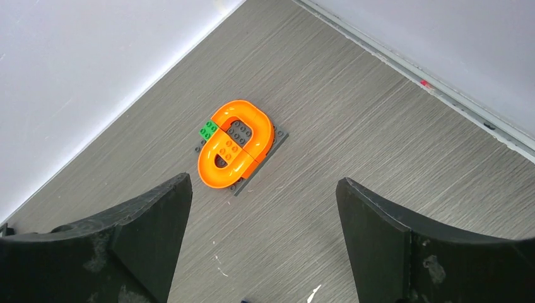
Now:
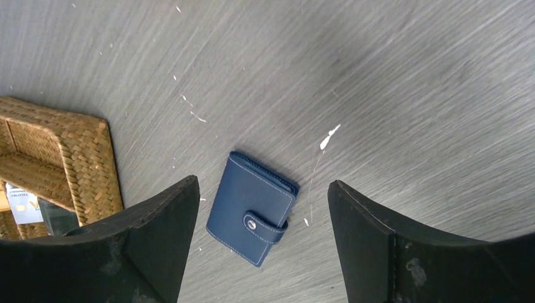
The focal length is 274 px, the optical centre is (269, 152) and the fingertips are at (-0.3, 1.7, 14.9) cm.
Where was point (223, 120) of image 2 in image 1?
[240, 276]
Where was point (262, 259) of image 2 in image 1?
out of view
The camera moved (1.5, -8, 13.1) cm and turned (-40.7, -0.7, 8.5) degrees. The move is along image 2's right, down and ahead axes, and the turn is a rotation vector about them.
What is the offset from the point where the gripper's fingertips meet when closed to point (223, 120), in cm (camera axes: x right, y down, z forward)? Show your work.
In image 1: (240, 276)
Lens distortion: small
Corrected for the turn = (240, 276) rotated by (40.7, 0.7, -8.5) degrees = (248, 75)
Disparity in y = 75 − 120 = -45 px
Pixels from centre = 75 − 152 = -77 px
Depth = (focal length × move down − pixels from centre × move ahead) / disparity = (274 × (-8) − (-77) × 13.1) / (-45) = (-2192 − (-1008.7)) / (-45) = -1183.3 / (-45) = 26.3 cm
Right of the camera = (x − centre x) × depth / focal length = (223 − 269) × 26.3 / 274 = -4.4 cm
Down from the camera = (y − centre y) × depth / focal length = (120 − 152) × 26.3 / 274 = -3.1 cm
From the fingertips = (right, down, depth) − fingertips = (-4.4, -3.1, 26.3) − (-0.3, 1.7, 14.9) = (-4.1, -4.8, 11.4) cm
Between the fingers? no
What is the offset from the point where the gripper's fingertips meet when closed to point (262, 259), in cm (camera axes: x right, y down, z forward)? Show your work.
In image 1: out of view, so can't triangulate
Estimated depth ≈ 28.3 cm
Right of the camera = (x − centre x) × depth / focal length = (262 − 269) × 28.3 / 274 = -0.7 cm
Down from the camera = (y − centre y) × depth / focal length = (259 − 152) × 28.3 / 274 = 11.1 cm
From the fingertips = (right, down, depth) − fingertips = (-0.7, 11.1, 28.3) − (-0.3, 1.7, 14.9) = (-0.4, 9.4, 13.4) cm
Between the fingers? no
